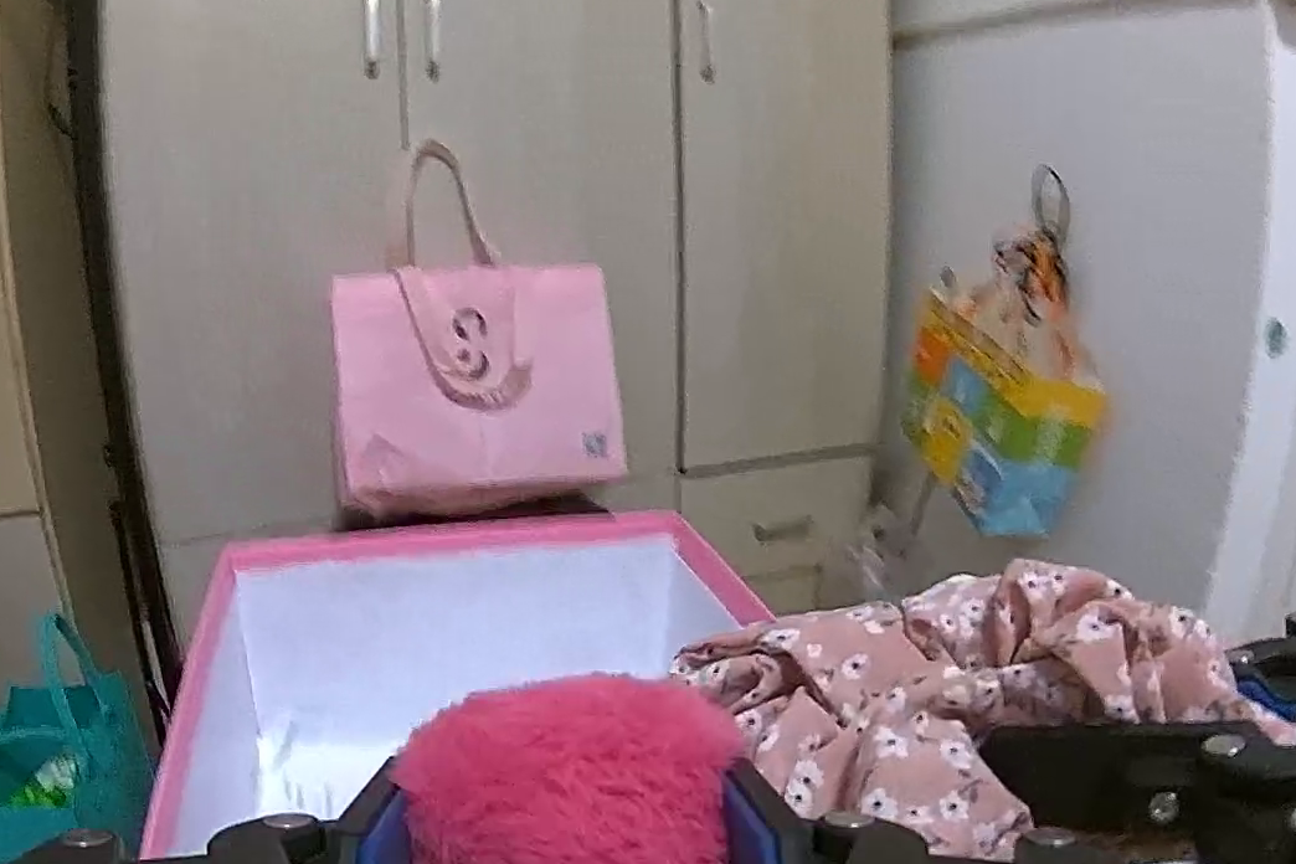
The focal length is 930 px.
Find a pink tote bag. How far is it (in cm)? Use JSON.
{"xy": [474, 380], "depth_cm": 101.4}
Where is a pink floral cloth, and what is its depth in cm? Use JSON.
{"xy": [868, 705], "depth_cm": 16.1}
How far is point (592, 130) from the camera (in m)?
1.060
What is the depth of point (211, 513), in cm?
108.7
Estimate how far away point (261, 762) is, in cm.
40.9
